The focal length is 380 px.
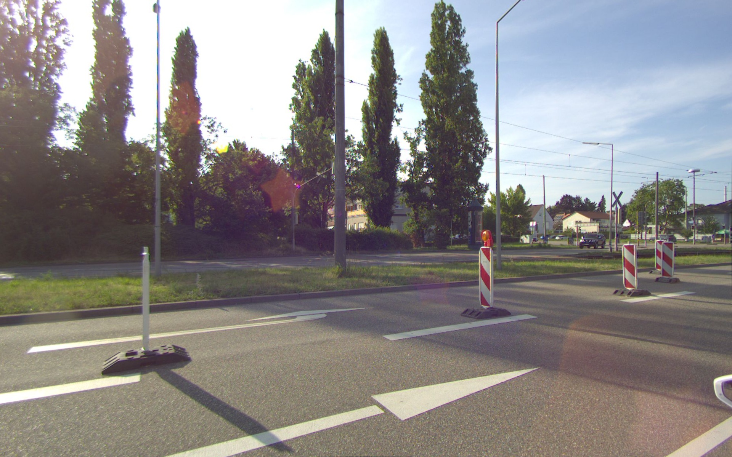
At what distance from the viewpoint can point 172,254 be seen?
75.3ft

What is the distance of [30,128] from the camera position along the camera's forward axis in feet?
75.9

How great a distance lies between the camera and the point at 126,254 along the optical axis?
22.3 m

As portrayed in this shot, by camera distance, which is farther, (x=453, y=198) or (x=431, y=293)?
(x=453, y=198)

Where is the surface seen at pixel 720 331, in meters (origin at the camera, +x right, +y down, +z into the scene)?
(5.19, 1.42, 5.54)

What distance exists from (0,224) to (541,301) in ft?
91.5

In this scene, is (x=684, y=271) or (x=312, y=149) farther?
(x=312, y=149)

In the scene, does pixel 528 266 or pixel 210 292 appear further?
pixel 528 266

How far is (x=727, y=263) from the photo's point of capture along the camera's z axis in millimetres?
16347

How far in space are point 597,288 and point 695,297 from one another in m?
1.86

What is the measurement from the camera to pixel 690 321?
614 cm

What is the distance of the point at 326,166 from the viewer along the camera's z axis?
967 inches

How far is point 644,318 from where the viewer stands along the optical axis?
6364mm

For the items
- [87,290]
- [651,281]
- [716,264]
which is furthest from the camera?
[716,264]

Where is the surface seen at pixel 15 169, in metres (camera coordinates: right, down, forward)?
(-23.21, -3.91, 24.67)

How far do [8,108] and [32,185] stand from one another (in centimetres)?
510

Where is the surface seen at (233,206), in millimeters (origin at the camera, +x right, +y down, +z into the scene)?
(-9904, -1720, 27455)

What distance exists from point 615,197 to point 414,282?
28147 mm

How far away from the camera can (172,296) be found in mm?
7132

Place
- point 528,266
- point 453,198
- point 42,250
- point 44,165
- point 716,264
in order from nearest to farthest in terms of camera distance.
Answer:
1. point 528,266
2. point 716,264
3. point 42,250
4. point 44,165
5. point 453,198

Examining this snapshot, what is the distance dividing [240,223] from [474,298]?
22.6 meters

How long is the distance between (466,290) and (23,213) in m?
25.5

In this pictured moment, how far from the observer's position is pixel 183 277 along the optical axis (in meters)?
10.0
